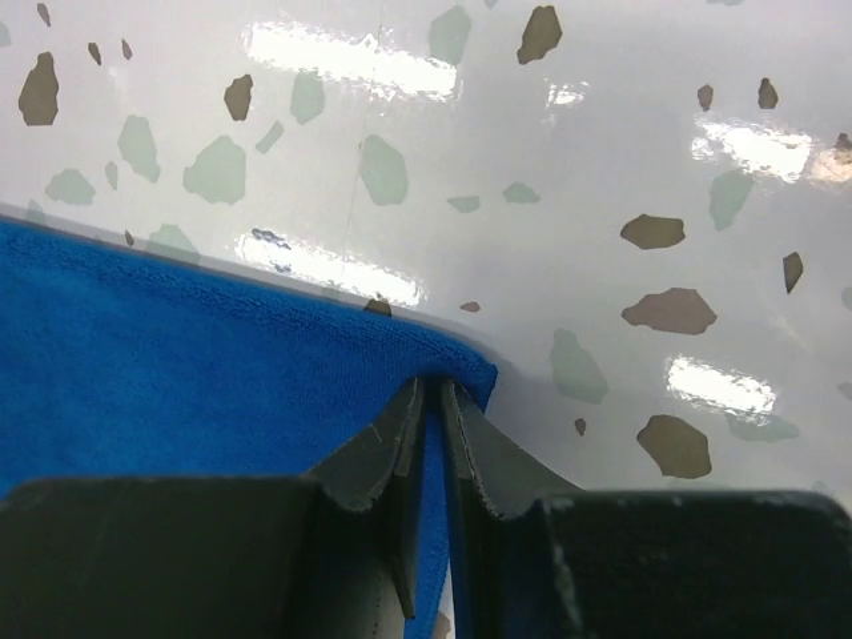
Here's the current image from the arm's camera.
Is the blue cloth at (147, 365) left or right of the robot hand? Left.
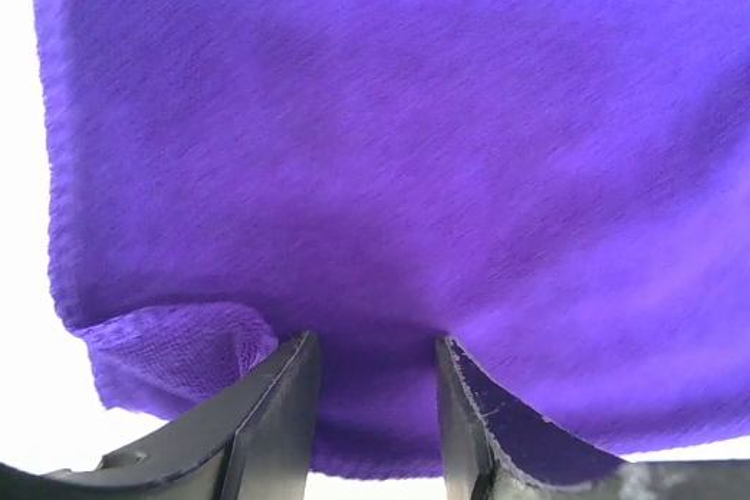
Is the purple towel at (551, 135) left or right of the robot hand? Right.
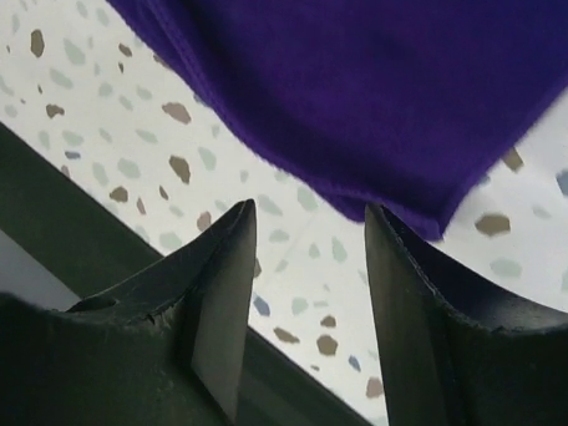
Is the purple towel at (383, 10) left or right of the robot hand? Right.
